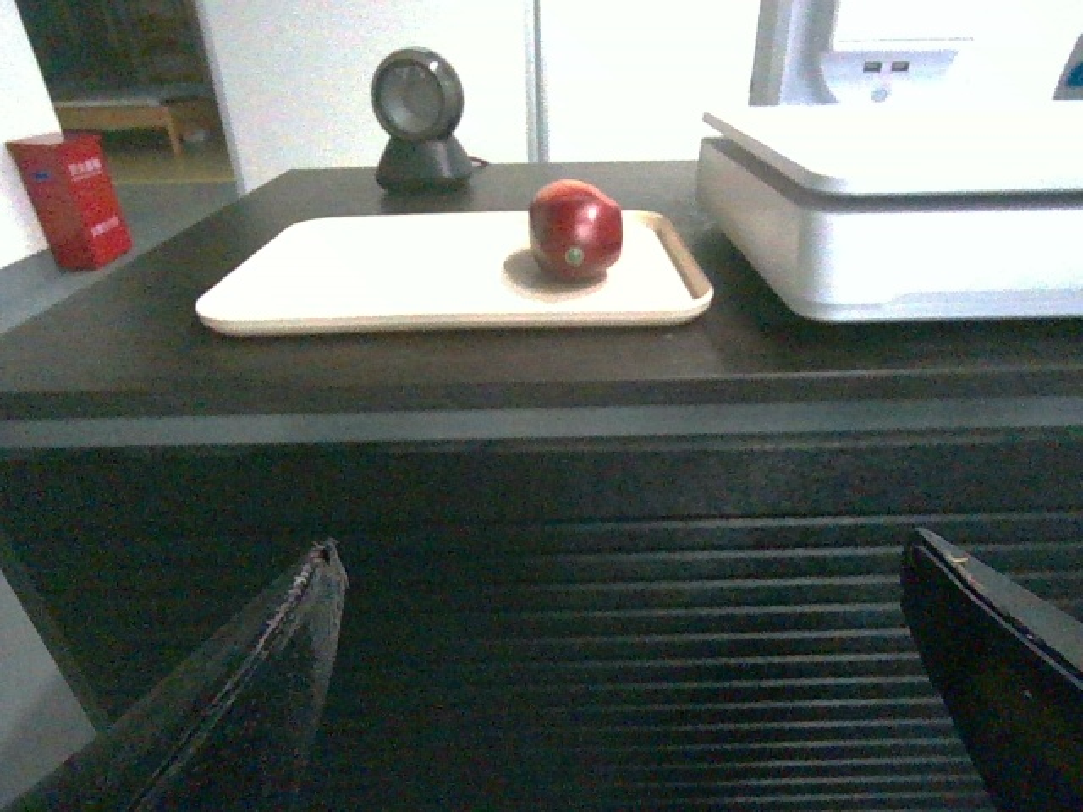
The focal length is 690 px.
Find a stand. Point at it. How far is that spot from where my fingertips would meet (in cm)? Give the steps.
Where the fingertips would meet: at (615, 574), depth ≈ 10.0 cm
Stand: at (420, 119), depth ≈ 67.6 cm
Forward = object depth − fingertip depth = 67.6 − 10.0 = 57.6 cm
Right of the fingertips ≈ -14.3 cm
Down from the fingertips ≈ -32.2 cm
Total distance = √(forward² + right² + down²) = √(57.6² + (-14.3)² + (-32.2)²) = 67.5 cm
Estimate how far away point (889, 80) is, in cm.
59.2
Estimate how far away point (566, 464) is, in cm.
34.2
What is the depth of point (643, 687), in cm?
41.4
